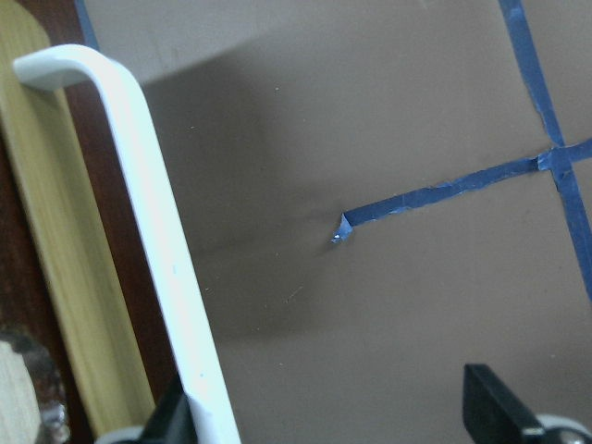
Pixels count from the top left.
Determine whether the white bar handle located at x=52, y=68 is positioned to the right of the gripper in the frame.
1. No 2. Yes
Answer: 1
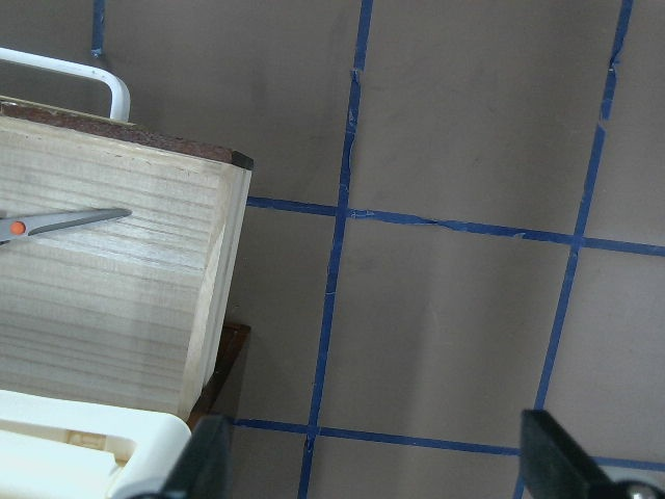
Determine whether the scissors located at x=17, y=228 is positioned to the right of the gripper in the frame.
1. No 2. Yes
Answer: 1
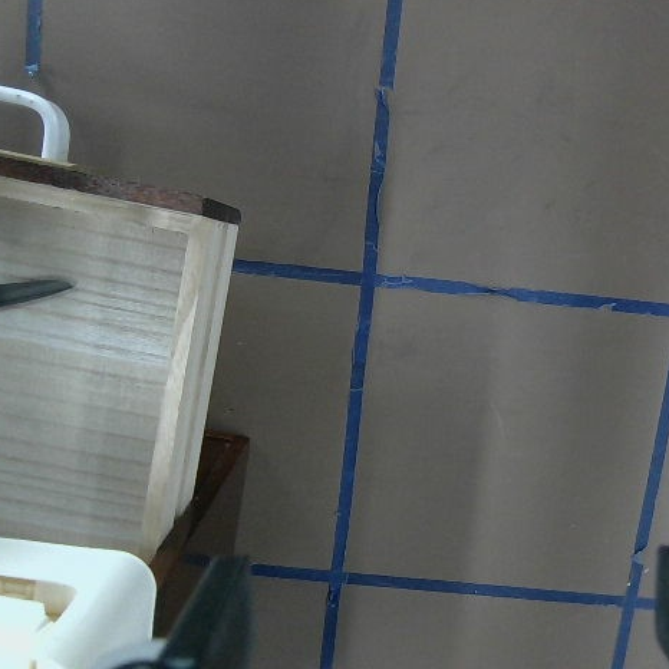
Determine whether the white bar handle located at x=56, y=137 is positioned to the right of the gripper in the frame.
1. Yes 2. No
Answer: 2
